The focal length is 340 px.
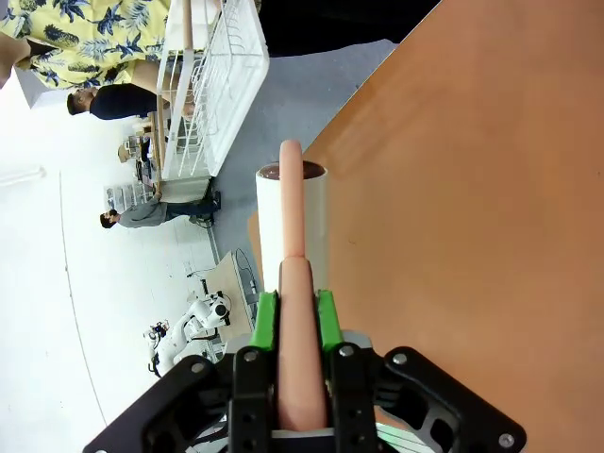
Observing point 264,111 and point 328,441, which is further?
point 264,111

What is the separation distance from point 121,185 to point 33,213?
63.01 inches

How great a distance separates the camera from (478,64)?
319 mm

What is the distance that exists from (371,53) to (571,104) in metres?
1.932

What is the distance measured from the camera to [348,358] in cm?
11.4

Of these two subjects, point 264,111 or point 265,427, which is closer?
point 265,427

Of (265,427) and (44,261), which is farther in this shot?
(44,261)

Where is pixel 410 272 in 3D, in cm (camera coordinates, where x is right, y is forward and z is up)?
(16.1, 49.3, -5.9)

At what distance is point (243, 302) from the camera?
191.2 cm

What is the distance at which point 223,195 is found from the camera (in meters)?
5.204

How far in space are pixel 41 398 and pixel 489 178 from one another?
5699 millimetres

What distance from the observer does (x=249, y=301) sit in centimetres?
189.2

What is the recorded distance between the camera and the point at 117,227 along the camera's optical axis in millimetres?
4868

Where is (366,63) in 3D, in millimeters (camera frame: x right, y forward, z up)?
(406, 1956, 1075)

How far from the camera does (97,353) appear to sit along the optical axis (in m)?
4.194

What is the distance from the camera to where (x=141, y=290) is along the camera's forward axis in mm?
4799

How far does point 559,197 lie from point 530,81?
0.399ft
